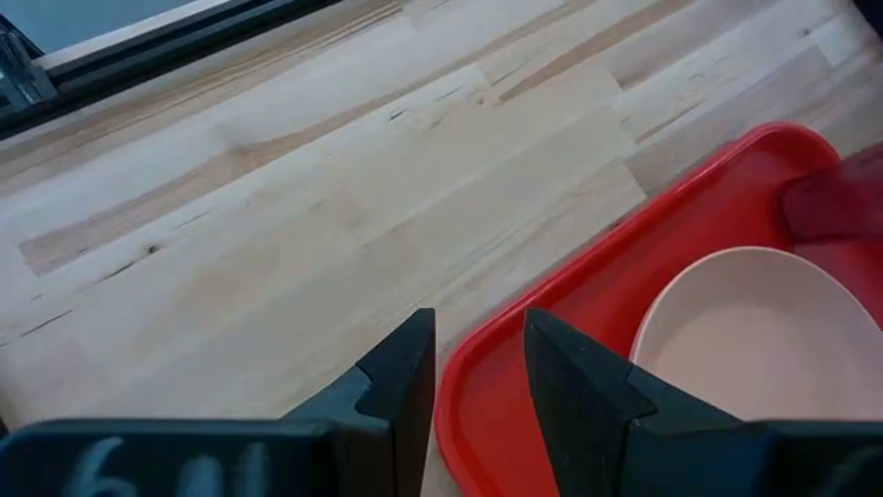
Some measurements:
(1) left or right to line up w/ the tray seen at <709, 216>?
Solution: right
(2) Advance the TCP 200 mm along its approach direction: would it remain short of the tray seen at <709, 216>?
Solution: yes
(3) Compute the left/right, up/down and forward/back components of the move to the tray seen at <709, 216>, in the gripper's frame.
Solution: right: 227 mm; down: 50 mm; forward: 291 mm
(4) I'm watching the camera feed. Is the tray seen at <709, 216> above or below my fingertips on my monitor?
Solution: above
